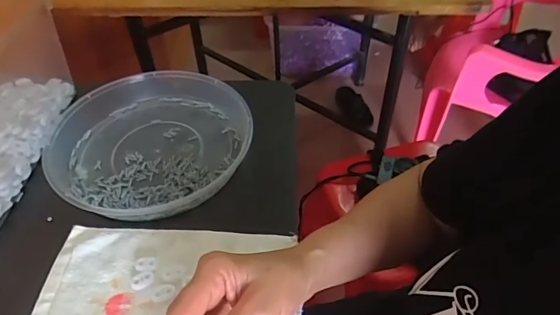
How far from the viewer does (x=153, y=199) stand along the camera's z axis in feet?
1.54

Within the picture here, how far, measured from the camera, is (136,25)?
1.05 metres

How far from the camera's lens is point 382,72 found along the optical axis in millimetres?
1883

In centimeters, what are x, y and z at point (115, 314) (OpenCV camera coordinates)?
(-14.9, 14.2, 38.3)

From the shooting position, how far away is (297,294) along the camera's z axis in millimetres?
314

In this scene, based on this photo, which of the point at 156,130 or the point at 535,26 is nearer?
the point at 156,130

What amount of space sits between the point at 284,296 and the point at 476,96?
3.741 feet

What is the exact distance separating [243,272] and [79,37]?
1284 mm

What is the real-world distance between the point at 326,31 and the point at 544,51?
0.86 meters

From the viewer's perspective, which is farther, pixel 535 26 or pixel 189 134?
pixel 535 26

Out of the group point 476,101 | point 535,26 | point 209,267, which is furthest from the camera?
point 535,26

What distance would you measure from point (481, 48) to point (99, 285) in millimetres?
1089

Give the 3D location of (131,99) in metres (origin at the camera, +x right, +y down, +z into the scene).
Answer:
(-0.205, -0.080, 0.583)

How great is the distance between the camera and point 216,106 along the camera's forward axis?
1.883ft

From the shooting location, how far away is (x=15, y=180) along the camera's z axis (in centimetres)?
47.9

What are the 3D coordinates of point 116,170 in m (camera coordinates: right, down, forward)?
(-0.194, 0.015, 0.503)

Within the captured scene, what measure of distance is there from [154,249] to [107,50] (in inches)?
46.95

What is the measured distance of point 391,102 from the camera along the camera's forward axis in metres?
1.18

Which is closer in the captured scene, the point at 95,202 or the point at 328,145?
the point at 95,202

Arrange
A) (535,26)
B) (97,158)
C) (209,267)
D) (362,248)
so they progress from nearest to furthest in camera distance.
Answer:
(209,267)
(362,248)
(97,158)
(535,26)

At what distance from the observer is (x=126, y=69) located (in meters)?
1.55

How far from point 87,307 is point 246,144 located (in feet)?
0.75

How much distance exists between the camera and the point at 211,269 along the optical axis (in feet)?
0.99
